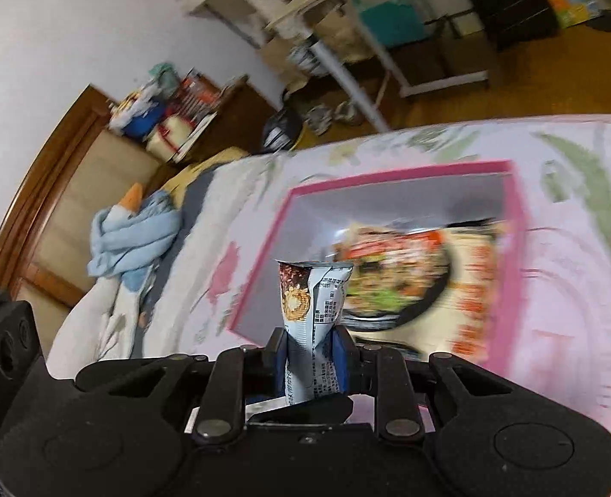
[request] Please tell me the depth of pixel <198, 9> as seen from the camera. Tell me briefly.
[reply] Roughly 134.1 cm.
[request] Work out how far pixel <274, 376> is from the camera's viewpoint. Tell me briefly.
[reply] 9.9 cm from the camera.
[request] Tell me how far into the scene pixel <451, 300> sits, measured from the camera. Answer in a sentence.
[reply] The depth is 22.2 cm.
[request] For this image, determine the depth of pixel <300, 108>. Tell me briefly.
[reply] Somewhere near 169.8 cm.
